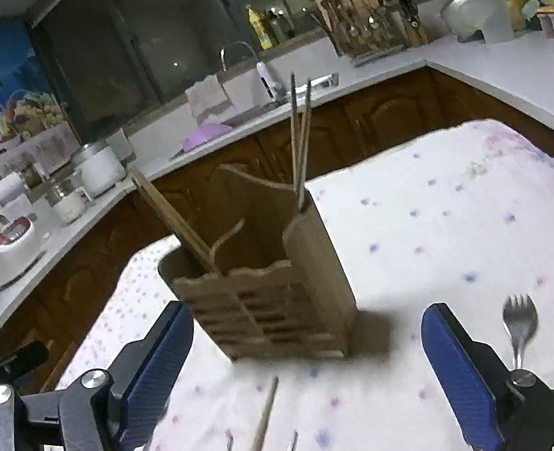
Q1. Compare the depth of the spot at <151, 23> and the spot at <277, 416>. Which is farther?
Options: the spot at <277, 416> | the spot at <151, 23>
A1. the spot at <151, 23>

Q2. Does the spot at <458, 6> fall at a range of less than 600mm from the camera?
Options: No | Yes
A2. No

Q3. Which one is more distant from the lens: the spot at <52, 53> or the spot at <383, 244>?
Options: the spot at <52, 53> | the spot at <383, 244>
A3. the spot at <52, 53>

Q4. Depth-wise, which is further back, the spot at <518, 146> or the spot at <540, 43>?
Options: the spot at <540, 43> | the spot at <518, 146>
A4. the spot at <540, 43>

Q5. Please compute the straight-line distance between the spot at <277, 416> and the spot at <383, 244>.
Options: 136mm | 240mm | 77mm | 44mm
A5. 240mm

